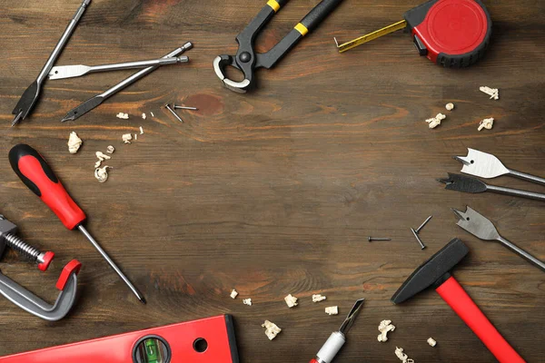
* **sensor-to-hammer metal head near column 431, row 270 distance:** 869 millimeters
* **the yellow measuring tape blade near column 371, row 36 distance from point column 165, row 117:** 244 millimeters
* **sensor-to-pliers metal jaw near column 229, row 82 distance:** 905 millimeters
